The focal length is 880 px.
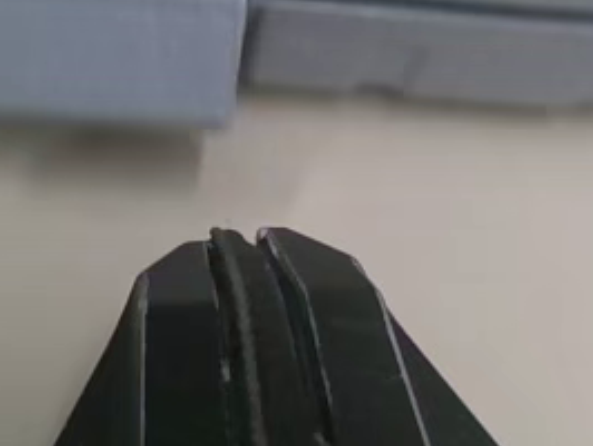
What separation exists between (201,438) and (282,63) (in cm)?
6.7

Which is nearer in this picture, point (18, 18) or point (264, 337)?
point (264, 337)

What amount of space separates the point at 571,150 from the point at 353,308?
0.226ft

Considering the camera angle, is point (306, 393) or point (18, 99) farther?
point (18, 99)

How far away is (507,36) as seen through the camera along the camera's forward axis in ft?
0.385

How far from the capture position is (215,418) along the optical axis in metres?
0.062

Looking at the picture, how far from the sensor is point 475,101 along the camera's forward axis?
129 millimetres

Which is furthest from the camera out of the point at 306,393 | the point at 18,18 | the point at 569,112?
the point at 569,112

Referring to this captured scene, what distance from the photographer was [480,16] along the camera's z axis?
114 millimetres

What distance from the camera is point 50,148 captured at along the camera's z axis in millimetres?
114

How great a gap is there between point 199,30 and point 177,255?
0.031 m

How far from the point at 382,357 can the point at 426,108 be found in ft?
0.219

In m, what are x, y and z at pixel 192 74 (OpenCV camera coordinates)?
(-0.012, -0.017, 0.100)

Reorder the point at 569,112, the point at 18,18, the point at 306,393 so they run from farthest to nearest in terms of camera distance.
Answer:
the point at 569,112
the point at 18,18
the point at 306,393

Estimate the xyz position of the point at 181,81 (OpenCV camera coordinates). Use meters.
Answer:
(-0.014, -0.016, 0.100)

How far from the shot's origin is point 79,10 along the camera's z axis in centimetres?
9.7

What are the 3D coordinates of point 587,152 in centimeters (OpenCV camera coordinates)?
(4.1, -1.0, 13.1)

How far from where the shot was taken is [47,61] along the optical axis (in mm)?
97

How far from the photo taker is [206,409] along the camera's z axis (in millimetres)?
63

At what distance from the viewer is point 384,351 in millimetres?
71

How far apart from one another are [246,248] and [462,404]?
0.024 m

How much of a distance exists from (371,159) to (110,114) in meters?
0.039
